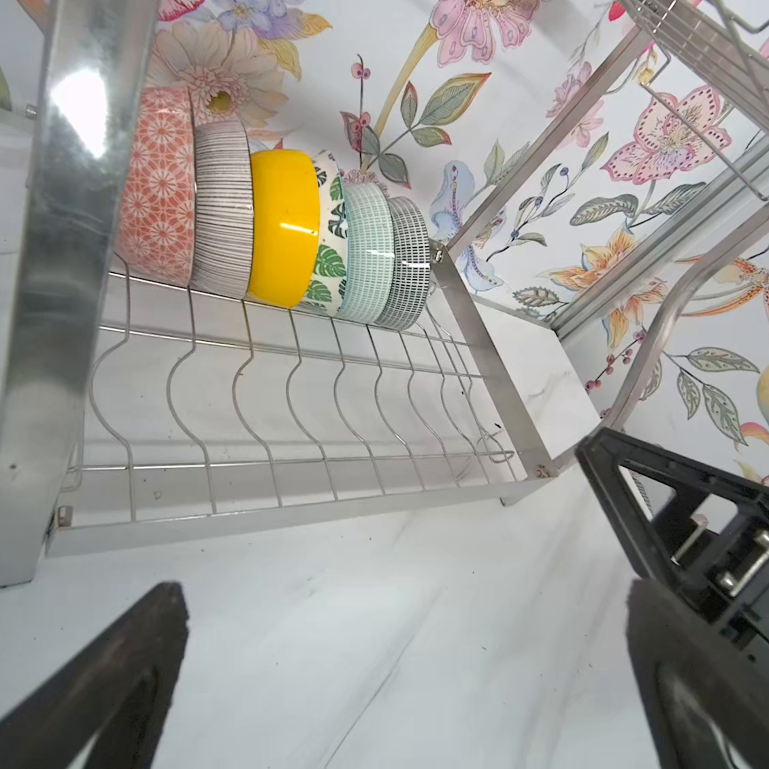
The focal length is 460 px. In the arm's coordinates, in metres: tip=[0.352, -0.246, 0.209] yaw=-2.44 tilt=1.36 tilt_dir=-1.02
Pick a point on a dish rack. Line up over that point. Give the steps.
Dish rack: pixel (448, 444)
Where the gripper would land: (149, 762)
Error right in the picture ≈ 0.180 m
Error up in the picture ≈ 0.237 m
Picture right, in the arm's axes = (cos(yaw), sin(yaw)) = (cos(-2.44), sin(-2.44)) = (-0.764, -0.645)
Picture up, in the arm's axes = (-sin(yaw), cos(yaw)) = (0.645, -0.764)
Move = error right × picture right + error up × picture up = 0.180 × (-0.764, -0.645) + 0.237 × (0.645, -0.764) = (0.015, -0.297) m
Goal = tip + move = (0.352, -0.246) + (0.015, -0.297) = (0.367, -0.543) m
Distance to move = √(0.015² + (-0.297)²) = 0.297 m
Already lined up (within 0.02 m)? 0.297 ≥ 0.02, so no
